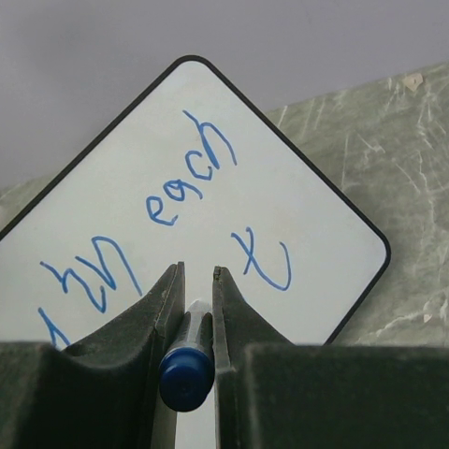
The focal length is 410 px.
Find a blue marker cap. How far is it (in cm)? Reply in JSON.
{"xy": [186, 365], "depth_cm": 8.3}
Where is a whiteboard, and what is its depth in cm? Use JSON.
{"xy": [192, 187], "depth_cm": 38.5}
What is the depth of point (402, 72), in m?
0.609
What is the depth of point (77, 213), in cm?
35.8
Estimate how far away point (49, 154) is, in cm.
81.0
